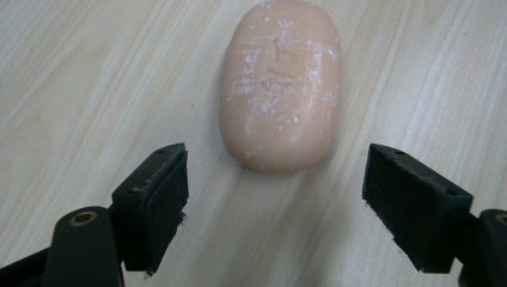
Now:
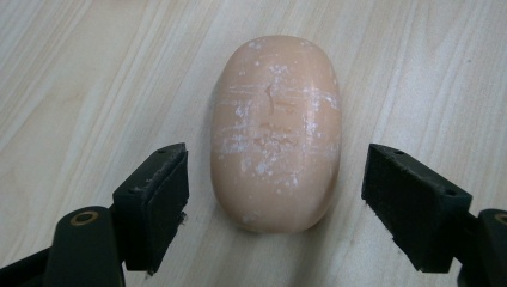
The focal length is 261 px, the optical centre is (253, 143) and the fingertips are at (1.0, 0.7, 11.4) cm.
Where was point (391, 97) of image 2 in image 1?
[390, 63]
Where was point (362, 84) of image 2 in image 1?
[363, 51]
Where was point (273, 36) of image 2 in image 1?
out of view
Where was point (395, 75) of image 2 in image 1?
[394, 44]
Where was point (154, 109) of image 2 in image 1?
[171, 65]
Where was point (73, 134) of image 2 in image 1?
[95, 84]
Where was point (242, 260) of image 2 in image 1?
[242, 202]
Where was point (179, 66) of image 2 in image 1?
[196, 28]
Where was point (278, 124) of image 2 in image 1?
[282, 70]
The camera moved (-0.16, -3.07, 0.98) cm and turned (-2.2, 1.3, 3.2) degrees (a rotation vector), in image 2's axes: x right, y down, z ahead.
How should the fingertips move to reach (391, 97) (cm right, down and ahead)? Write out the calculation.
In image 1: (390, 63)
Lens distortion: small
With the camera's turn undone = (390, 63) rotated by (2.2, -1.3, -3.2) degrees = (379, 45)
Parallax in y = 45 - 97 = -52 px
Pixels from centre = 45 - 143 = -98 px
Depth = (focal length × move down - pixels from centre × move ahead) / parallax = (261 × (-3.07) - (-98) × 0.98) / (-52) = (-801.27 - (-96.04)) / (-52) = -705.23 / (-52) = 13.6 cm
Right of the camera = (x - centre x) × depth / focal length = (391 - 253) × 13.6 / 261 = 7.2 cm
Down from the camera = (y - centre y) × depth / focal length = (97 - 143) × 13.6 / 261 = -2.4 cm
From the fingertips = (right, down, depth) - fingertips = (7.2, -2.4, 13.6) - (1.0, 0.7, 11.4) = (6.2, -3.1, 2.2) cm
Between the fingers? no
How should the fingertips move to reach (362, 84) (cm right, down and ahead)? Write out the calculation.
In image 1: (363, 51)
Lens distortion: small
With the camera's turn undone = (363, 51) rotated by (2.2, -1.3, -3.2) degrees = (352, 35)
Parallax in y = 35 - 84 = -49 px
Pixels from centre = 35 - 143 = -108 px
Depth = (focal length × move down - pixels from centre × move ahead) / parallax = (261 × (-3.07) - (-108) × 0.98) / (-49) = (-801.27 - (-105.84)) / (-49) = -695.43 / (-49) = 14.2 cm
Right of the camera = (x - centre x) × depth / focal length = (362 - 253) × 14.2 / 261 = 5.9 cm
Down from the camera = (y - centre y) × depth / focal length = (84 - 143) × 14.2 / 261 = -3.2 cm
From the fingertips = (right, down, depth) - fingertips = (5.9, -3.2, 14.2) - (1.0, 0.7, 11.4) = (4.9, -3.9, 2.8) cm
Between the fingers? no
